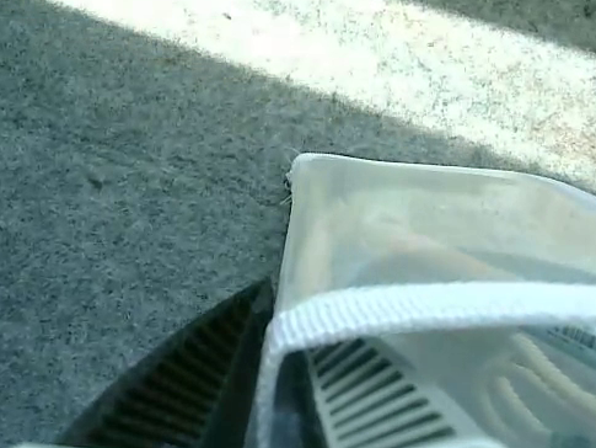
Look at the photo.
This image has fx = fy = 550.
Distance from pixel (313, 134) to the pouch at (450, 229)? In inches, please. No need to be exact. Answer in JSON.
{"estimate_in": 3}

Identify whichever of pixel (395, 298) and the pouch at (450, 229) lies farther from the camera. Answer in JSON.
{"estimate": "pouch at (450, 229)"}

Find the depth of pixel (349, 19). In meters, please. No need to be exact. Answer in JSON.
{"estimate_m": 0.30}

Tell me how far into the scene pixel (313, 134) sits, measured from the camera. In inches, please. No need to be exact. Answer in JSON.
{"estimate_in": 11}

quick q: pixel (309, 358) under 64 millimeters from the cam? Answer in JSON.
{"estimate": false}

